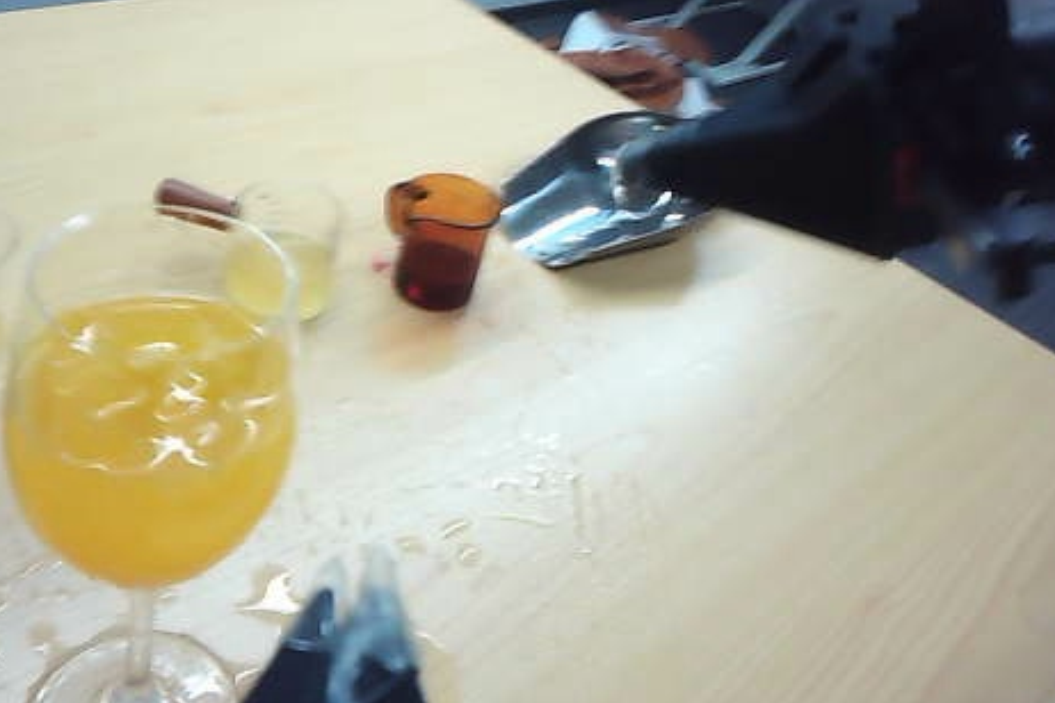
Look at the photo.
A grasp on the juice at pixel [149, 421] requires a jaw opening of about 3 inches.
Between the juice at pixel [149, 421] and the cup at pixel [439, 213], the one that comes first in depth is the juice.
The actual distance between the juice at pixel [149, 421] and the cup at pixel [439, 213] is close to 13 inches.
